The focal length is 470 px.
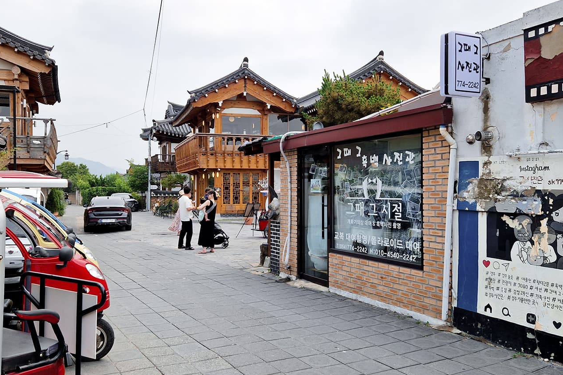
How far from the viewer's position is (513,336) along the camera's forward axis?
4644 mm

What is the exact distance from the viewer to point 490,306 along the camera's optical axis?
4864 millimetres

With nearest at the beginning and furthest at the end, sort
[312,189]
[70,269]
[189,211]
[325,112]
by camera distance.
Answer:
[70,269] → [312,189] → [189,211] → [325,112]

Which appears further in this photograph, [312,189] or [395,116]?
[312,189]

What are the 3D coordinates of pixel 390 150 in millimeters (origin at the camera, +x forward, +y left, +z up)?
(6206, -1421, 477)

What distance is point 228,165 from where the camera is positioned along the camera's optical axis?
2476 centimetres

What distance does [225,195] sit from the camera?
25687mm

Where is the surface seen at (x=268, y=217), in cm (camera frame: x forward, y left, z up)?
(898, 24, -57)

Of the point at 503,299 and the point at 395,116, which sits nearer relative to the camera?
the point at 503,299

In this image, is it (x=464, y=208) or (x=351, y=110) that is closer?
(x=464, y=208)

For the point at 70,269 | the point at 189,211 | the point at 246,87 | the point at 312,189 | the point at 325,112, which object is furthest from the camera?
the point at 246,87

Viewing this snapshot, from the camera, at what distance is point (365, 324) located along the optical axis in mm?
5623

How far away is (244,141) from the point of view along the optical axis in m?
25.0

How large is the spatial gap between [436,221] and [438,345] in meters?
1.38

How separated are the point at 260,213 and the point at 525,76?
575 inches

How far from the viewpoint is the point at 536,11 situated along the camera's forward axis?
4.51 metres

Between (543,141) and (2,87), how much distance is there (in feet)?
53.8

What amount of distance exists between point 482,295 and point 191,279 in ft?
16.8

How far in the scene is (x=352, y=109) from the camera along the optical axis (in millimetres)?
14290

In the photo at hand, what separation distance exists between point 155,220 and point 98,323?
72.1 ft

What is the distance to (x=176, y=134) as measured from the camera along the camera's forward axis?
36.4m

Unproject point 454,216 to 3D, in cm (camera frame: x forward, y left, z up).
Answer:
(525, -190, -32)

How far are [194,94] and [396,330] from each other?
21497mm
